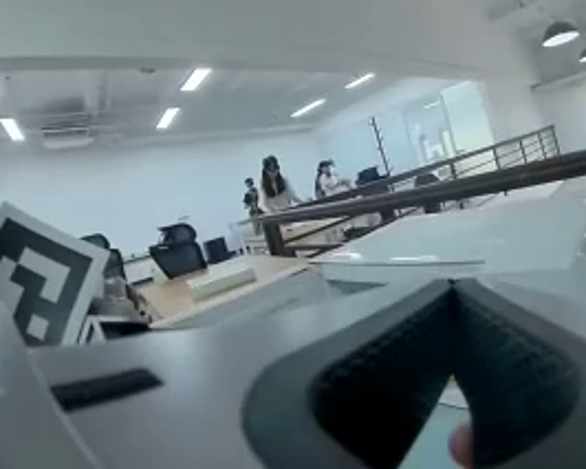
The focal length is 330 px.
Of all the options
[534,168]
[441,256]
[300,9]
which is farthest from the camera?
[300,9]

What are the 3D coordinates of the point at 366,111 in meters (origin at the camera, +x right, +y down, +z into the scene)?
(1.052, -1.886, 4.960)

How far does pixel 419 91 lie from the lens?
444.9 centimetres

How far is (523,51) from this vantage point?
4.428 m

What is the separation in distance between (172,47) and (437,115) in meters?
3.710

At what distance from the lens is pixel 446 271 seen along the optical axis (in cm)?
38.6

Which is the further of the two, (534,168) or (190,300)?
(190,300)

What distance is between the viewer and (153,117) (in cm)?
528.1

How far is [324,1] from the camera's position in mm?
2805

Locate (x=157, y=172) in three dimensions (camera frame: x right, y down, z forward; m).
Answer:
(-2.069, -0.820, 5.416)

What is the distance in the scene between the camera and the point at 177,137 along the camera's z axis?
17.814 ft

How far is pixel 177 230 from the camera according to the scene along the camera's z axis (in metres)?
2.673

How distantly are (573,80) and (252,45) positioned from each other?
192.59 inches

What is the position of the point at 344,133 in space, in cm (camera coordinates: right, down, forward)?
(73.3, -153.9, 510.7)

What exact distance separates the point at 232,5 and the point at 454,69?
2.925 m

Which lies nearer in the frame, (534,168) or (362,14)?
(534,168)

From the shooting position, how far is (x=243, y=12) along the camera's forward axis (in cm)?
248.3

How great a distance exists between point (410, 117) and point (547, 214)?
15.913 feet

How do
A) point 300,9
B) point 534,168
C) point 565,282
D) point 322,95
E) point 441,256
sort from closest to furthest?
point 565,282, point 441,256, point 534,168, point 300,9, point 322,95

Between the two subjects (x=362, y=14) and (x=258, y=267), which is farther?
(x=362, y=14)

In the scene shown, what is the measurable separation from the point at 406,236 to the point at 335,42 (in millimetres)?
2928

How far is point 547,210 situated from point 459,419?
338mm

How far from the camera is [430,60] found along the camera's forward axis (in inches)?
134.72
